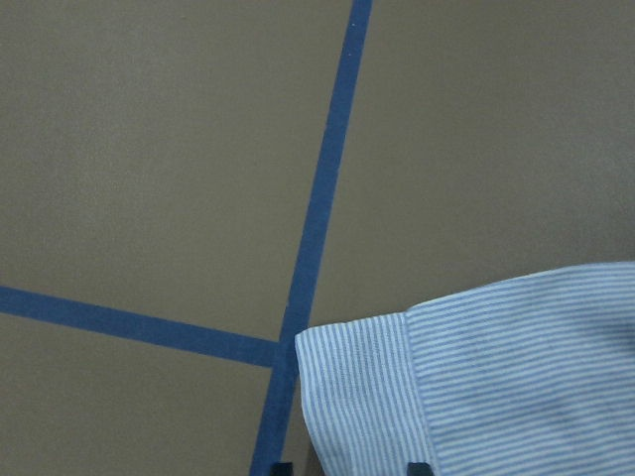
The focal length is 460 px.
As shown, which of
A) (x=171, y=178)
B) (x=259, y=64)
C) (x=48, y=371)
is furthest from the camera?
(x=259, y=64)

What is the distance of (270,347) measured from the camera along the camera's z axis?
17.7 centimetres

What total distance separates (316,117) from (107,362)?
0.135 metres

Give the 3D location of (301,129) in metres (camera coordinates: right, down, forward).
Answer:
(-0.008, -0.051, 0.211)

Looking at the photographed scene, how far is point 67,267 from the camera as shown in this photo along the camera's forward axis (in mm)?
185

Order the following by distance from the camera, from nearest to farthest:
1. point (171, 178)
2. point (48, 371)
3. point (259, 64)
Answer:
point (48, 371)
point (171, 178)
point (259, 64)

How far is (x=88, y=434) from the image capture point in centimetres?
16.5

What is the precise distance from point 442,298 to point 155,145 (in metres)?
0.140

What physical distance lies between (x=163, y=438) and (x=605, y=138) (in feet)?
0.754

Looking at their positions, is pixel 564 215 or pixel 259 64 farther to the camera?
pixel 259 64

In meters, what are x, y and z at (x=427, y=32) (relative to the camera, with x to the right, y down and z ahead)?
(0.055, -0.105, 0.233)

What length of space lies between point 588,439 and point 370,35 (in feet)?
0.656

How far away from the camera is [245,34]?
228mm

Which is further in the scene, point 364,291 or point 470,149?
point 470,149

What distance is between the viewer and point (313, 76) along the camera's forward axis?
221 millimetres

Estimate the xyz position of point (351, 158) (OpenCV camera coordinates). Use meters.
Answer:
(0.015, -0.037, 0.207)

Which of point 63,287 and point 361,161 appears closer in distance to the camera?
point 63,287

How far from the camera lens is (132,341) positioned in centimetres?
17.6

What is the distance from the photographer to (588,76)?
227 mm

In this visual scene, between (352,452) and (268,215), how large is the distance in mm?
97

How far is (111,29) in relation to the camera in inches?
8.91

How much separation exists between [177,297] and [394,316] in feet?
0.281

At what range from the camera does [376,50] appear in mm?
228
